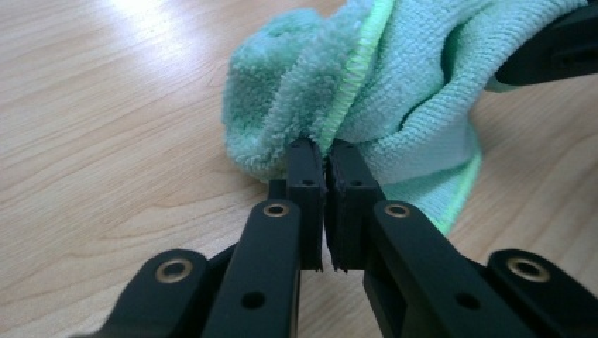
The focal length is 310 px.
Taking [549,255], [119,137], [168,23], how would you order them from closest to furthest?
[549,255] < [119,137] < [168,23]

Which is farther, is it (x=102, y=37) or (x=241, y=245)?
(x=102, y=37)

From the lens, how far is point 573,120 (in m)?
0.171

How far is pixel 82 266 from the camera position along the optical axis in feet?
0.394

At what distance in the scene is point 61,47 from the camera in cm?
18.6

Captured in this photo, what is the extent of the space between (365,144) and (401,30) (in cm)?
3.7

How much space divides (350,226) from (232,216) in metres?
0.067

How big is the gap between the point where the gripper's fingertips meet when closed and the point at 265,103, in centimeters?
2.7

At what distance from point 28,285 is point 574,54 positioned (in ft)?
0.721

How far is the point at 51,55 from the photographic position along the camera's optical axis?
0.596 ft

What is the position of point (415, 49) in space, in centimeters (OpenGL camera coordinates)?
(3.6, 3.7, -9.4)

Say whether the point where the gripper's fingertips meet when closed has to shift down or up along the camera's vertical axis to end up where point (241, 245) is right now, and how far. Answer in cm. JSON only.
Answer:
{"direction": "down", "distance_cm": 2.0}

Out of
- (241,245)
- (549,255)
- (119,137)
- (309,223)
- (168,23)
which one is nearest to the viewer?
(241,245)

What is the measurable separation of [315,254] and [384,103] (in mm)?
51

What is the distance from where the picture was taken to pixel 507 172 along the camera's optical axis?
0.494 ft

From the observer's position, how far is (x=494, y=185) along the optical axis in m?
0.147

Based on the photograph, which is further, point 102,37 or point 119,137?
point 102,37

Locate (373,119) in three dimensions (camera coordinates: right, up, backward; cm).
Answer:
(2.4, 1.6, -9.8)

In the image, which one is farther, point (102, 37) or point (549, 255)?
point (102, 37)

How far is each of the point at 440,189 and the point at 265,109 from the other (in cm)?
8.4

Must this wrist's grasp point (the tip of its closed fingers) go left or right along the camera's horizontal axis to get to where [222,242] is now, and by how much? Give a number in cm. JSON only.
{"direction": "left", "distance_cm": 3.7}

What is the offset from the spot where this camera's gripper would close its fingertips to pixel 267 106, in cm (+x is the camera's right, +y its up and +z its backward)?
(-1.7, 1.9, -0.7)

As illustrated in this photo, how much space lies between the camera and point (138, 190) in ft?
0.453

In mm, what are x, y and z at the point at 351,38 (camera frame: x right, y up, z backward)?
(15, 37, -86)

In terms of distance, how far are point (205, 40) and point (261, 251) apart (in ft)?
0.568

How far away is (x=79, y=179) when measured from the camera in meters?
0.140

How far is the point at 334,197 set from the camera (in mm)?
86
